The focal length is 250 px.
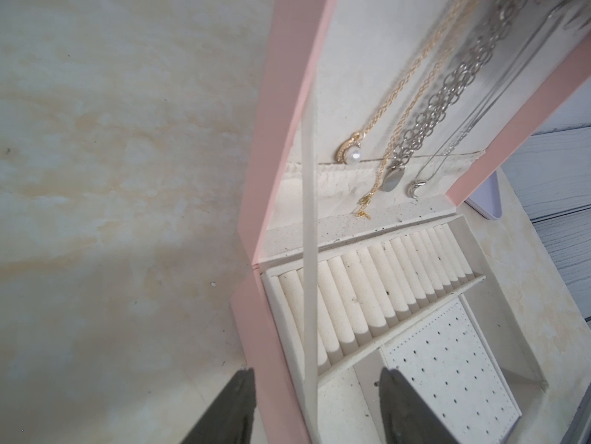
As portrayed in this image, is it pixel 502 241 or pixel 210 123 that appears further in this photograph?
pixel 502 241

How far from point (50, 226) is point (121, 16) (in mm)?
207

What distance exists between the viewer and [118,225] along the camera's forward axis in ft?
0.611

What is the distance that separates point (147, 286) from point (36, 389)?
0.069 m

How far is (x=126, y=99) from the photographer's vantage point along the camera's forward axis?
0.746 ft

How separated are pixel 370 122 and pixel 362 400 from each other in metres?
0.205

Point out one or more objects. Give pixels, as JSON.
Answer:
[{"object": "thin silver necklace", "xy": [413, 187]}, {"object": "chunky silver chain", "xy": [447, 88]}, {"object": "thin gold jewelry chain", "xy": [381, 111]}]

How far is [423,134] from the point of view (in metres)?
0.150

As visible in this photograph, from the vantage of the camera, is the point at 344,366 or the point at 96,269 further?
the point at 96,269

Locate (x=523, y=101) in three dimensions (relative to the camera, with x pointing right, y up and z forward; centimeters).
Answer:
(17.4, 8.5, 18.2)

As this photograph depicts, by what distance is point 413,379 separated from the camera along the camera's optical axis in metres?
0.160

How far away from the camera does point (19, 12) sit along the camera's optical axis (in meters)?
0.219

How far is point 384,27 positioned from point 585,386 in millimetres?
629

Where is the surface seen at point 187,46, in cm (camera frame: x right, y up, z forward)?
(-11.4, 17.3, 28.0)

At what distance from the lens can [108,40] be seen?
24.3 cm

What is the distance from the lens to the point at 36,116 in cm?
19.3

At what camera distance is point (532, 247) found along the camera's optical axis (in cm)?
47.6

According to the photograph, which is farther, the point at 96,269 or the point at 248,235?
the point at 96,269
